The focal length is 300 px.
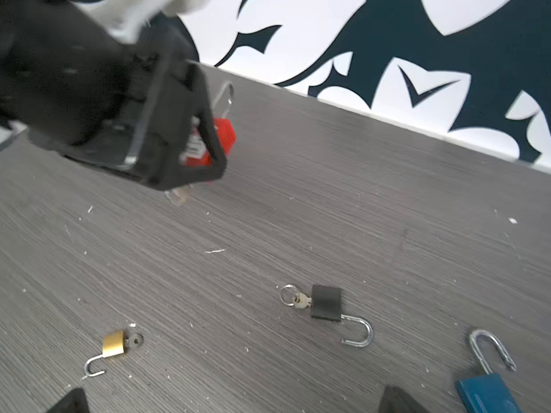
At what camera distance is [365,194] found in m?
0.421

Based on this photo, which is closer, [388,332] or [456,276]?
[388,332]

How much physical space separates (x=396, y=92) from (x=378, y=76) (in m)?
0.039

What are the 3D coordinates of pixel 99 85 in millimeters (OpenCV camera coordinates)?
(-81, -52, 132)

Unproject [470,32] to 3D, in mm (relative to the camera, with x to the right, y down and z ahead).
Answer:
(252, -211, 450)

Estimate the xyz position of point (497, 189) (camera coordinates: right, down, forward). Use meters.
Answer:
(0.286, -0.018, 0.435)

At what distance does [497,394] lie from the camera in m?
0.262

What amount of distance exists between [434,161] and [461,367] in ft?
0.891

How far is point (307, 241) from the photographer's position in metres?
0.366

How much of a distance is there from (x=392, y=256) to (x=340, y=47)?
0.348m

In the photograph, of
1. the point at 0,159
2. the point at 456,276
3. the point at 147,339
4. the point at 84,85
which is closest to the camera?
the point at 84,85

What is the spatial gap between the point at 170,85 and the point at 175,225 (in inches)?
10.02

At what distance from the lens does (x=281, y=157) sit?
461 millimetres

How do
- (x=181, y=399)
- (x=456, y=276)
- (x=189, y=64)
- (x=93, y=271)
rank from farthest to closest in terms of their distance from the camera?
(x=456, y=276) → (x=93, y=271) → (x=181, y=399) → (x=189, y=64)

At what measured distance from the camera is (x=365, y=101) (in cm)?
56.5

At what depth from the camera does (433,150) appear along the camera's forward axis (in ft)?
1.578

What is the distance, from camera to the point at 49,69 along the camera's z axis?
0.373 feet

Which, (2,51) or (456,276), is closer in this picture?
(2,51)

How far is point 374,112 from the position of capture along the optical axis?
1.867 ft

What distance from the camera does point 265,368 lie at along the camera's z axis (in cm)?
27.2

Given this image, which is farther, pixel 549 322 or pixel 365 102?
pixel 365 102

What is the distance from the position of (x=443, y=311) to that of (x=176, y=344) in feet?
0.892

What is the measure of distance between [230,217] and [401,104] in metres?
0.351
